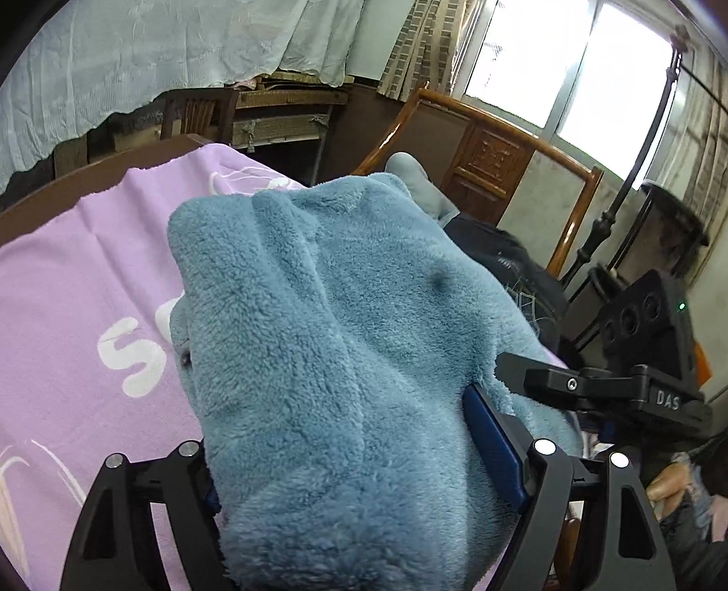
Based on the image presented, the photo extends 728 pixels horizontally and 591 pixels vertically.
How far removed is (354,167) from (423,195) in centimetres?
109.8

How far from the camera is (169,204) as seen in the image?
0.935ft

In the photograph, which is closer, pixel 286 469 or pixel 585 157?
pixel 286 469

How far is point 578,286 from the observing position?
95.9cm

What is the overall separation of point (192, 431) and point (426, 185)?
0.558 metres

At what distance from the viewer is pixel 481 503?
0.073 meters

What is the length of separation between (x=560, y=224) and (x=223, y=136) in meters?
1.345

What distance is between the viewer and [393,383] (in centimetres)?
9.0

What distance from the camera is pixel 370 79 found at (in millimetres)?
1223

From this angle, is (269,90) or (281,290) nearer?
(281,290)

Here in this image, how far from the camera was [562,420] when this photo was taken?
0.374ft

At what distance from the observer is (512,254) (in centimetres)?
49.7

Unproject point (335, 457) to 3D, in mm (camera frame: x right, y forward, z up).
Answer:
(-7, 63, -40)

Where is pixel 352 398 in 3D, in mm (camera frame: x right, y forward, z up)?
(-3, 73, -27)

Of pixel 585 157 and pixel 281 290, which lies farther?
pixel 585 157

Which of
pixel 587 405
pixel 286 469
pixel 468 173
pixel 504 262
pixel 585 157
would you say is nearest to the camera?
pixel 286 469

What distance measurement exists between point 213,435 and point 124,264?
0.244m

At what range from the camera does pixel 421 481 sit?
2.65 inches

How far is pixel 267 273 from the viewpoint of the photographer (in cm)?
8.1

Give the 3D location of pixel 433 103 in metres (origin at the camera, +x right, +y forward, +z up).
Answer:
(0.187, 0.651, 0.533)

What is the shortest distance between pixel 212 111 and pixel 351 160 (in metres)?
0.901

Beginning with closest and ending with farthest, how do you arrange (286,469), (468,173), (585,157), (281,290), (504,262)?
(286,469) → (281,290) → (504,262) → (468,173) → (585,157)

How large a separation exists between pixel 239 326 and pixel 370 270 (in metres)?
0.057
